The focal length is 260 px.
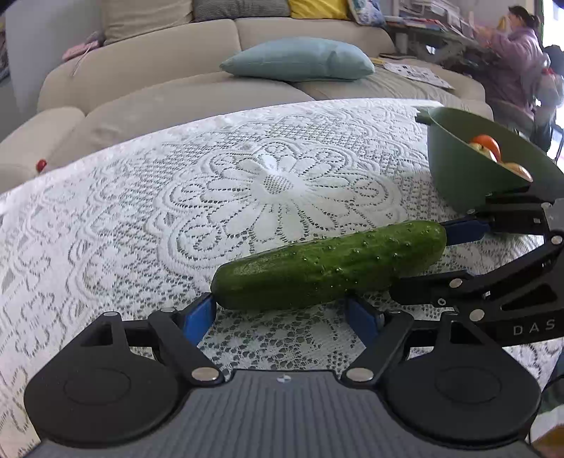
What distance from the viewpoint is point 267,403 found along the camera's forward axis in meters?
0.05

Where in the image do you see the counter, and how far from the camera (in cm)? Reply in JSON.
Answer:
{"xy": [140, 218], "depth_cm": 23.4}

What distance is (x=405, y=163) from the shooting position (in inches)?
12.14

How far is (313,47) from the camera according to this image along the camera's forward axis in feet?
2.06

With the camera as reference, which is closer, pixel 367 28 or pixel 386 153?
pixel 386 153

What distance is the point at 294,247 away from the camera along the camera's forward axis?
0.494 feet

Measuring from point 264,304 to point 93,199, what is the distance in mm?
272

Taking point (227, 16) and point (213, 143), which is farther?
point (227, 16)

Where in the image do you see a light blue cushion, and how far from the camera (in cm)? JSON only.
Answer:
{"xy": [300, 59], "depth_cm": 62.8}

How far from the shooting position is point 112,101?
71.2cm

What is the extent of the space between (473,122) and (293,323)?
0.35 m

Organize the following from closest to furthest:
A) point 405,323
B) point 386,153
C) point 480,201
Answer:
point 405,323 < point 480,201 < point 386,153

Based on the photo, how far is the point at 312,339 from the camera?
0.15 m

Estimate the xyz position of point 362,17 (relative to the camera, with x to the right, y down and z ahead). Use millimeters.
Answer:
(445, -1224, 1047)

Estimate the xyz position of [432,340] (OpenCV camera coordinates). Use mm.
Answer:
(56, 39, 82)

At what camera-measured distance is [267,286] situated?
0.14 meters

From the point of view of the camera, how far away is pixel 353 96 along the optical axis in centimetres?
60.8

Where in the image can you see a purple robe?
(518, 56)

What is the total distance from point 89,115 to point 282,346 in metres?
0.97

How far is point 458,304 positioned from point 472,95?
4.239 ft
